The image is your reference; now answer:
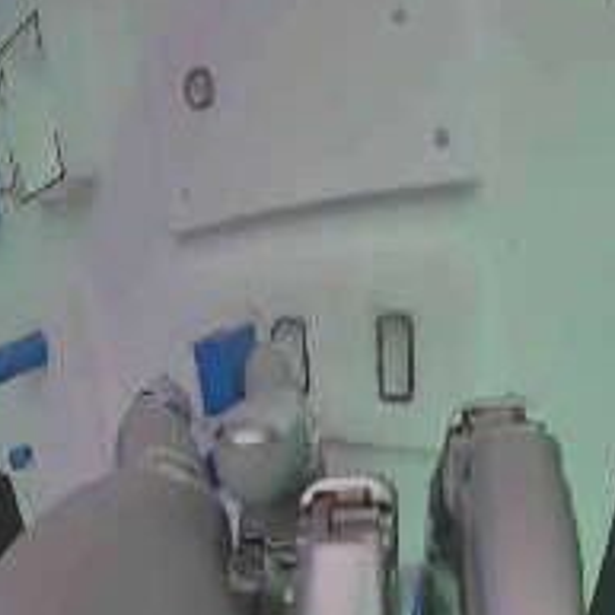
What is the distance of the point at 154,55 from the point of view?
15.8 centimetres

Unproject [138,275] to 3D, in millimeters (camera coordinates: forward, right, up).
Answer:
(176, -70, 12)

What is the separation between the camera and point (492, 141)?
0.430 feet

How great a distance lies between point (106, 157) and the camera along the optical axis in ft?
0.578

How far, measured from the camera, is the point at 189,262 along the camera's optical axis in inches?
6.58

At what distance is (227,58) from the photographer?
0.148 m

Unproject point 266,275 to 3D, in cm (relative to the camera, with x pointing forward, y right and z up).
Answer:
(15.6, -1.4, 0.9)

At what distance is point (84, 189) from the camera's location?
7.20 inches

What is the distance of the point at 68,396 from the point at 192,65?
0.466 feet

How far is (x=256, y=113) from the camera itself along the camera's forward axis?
0.480 ft

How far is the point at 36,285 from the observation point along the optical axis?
0.653 ft

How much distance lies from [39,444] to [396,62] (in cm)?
22.9

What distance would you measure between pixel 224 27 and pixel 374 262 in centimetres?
8.3

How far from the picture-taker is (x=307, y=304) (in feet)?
0.492

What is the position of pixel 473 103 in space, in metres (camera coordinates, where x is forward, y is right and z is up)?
(0.133, 0.053, 0.052)

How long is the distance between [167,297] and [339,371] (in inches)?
2.91

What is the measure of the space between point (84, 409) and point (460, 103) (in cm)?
19.1

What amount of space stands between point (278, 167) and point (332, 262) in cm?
3.1
